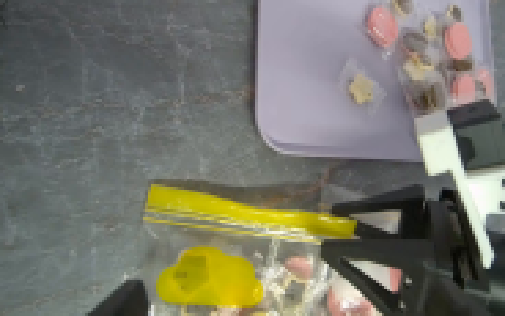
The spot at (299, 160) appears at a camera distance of 11.5 in.
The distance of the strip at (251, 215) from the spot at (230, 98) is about 3.9 in.
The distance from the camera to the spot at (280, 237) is 10.0 in.
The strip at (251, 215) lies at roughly 9.9 in from the camera.
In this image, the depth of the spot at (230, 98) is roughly 10.5 in.
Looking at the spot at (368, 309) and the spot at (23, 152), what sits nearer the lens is the spot at (23, 152).
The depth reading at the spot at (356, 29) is 12.7 in.
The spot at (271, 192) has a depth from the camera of 11.0 in.
